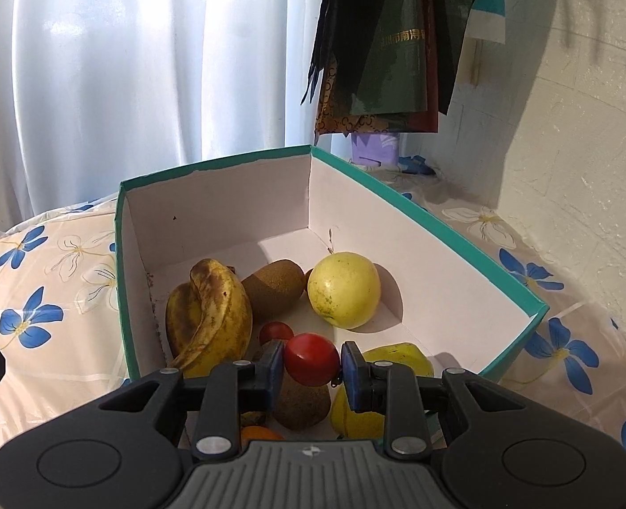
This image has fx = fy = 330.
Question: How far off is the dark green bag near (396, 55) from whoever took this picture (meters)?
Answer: 0.287 m.

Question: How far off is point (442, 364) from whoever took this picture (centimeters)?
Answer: 24.7 cm.

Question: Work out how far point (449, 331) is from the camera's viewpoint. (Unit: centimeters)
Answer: 23.3 cm.

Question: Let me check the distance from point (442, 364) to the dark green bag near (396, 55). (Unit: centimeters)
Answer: 29.6 cm.

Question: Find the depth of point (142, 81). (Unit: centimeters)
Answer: 44.6 cm.

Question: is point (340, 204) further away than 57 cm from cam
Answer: No.

